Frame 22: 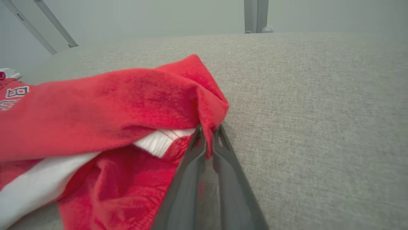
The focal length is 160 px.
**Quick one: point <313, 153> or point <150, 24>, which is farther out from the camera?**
Point <150, 24>

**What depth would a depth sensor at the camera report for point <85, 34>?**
79.9 centimeters

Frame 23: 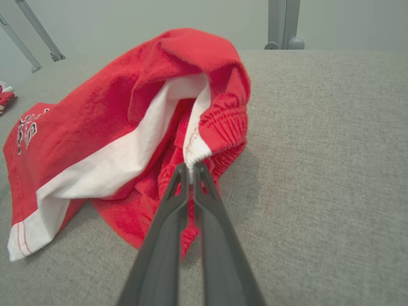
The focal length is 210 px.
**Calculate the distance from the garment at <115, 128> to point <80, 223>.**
9.8 centimeters

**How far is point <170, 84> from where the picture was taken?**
12.1 centimeters

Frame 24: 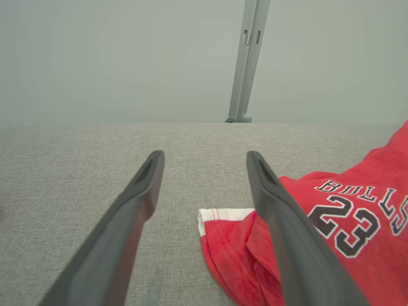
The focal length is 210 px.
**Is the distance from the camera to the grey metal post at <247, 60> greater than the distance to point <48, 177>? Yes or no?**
Yes

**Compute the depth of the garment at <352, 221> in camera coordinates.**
12.8 centimeters

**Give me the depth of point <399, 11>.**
57.9 centimeters

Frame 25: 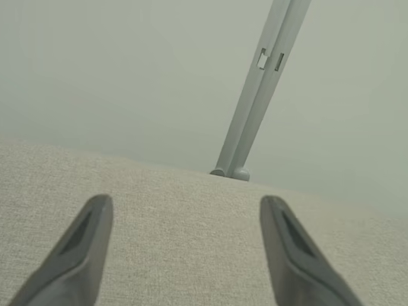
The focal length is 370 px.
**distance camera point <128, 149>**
76.5 centimeters

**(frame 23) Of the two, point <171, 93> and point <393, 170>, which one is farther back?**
Point <393, 170>

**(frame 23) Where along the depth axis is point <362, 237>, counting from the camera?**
13.4 centimeters

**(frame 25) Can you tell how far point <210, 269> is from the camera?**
30.5 centimeters

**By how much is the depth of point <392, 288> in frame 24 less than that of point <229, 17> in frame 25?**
57.0 centimeters

